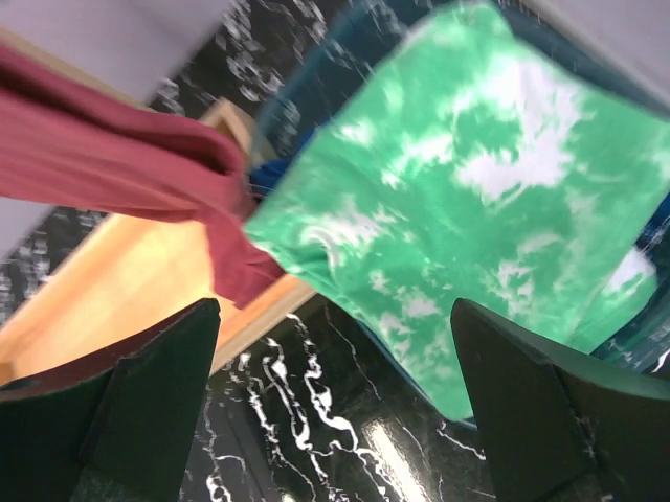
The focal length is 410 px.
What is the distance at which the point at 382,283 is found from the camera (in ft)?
0.972

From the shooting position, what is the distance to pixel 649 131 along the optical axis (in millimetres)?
212

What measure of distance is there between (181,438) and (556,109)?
0.867ft

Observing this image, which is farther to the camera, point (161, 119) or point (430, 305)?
point (430, 305)

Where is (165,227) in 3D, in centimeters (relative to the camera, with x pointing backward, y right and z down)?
(-54.3, -23.0, -3.7)

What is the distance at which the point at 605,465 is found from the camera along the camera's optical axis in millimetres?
65

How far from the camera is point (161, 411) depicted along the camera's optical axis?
0.335ft

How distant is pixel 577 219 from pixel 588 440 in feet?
0.636

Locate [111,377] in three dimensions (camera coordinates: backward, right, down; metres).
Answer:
(-0.081, -0.045, 0.024)

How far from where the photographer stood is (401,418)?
1.252 ft

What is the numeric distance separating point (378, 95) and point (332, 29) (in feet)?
0.713

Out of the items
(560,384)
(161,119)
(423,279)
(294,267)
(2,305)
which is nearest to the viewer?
(560,384)

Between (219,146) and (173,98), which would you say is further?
(173,98)

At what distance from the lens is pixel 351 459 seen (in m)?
0.396

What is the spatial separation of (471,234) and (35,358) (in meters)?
0.669

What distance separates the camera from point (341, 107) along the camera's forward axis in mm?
458

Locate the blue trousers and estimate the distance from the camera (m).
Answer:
[274,170], 0.335 m

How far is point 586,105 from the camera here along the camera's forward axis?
237 mm
